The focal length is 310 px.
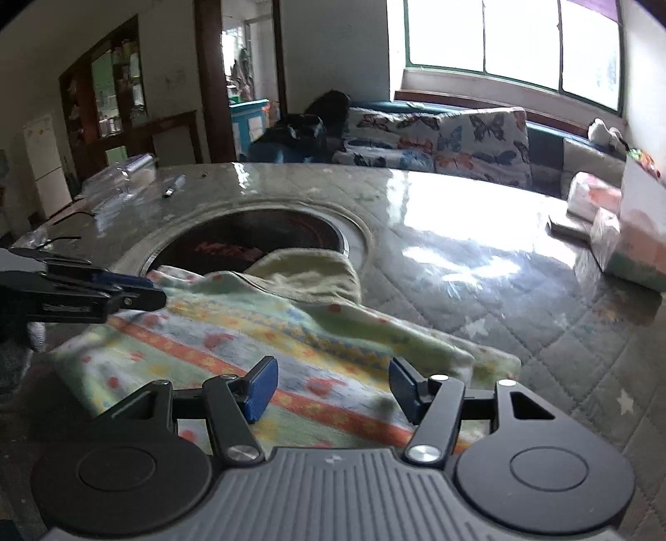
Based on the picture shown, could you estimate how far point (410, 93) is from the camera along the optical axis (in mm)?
1875

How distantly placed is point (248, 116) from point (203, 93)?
36.79 inches

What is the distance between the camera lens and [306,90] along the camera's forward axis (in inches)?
74.77

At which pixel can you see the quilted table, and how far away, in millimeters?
(478, 266), 283 millimeters

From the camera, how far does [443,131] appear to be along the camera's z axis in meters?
1.558

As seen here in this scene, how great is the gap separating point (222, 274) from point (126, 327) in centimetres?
9.3

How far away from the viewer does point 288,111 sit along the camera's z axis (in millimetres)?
2039

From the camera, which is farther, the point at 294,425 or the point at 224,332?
the point at 224,332

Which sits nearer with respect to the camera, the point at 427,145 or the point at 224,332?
the point at 224,332

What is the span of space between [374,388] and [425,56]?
2866 mm

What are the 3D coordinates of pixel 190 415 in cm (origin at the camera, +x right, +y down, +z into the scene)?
(-4.5, 4.0, 8.5)

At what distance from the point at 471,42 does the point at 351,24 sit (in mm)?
1125

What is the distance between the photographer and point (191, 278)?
11.08 inches

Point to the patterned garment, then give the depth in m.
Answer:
(266, 345), 0.188 m

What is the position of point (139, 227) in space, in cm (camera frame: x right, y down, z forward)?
(-30.0, -9.5, 41.0)

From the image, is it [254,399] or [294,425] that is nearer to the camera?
[254,399]

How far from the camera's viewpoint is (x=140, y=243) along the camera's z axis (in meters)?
0.365

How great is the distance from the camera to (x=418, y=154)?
1.606m

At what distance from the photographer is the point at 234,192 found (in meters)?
0.491
